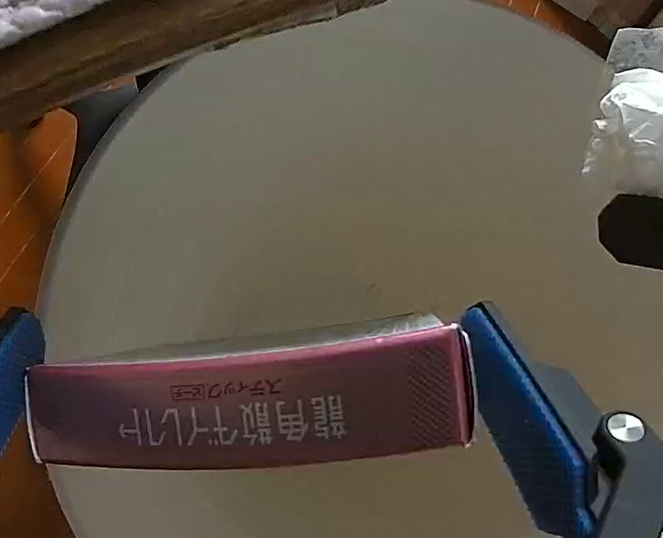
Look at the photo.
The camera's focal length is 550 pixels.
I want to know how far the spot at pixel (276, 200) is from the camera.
~20.0 centimetres.

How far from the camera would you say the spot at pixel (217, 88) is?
~18.2 centimetres.

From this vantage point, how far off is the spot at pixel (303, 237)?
~20.9 centimetres.

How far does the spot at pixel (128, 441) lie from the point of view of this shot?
~9.9 centimetres.

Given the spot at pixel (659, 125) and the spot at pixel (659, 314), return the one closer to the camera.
The spot at pixel (659, 125).

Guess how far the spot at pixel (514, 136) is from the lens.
~22.1 centimetres.

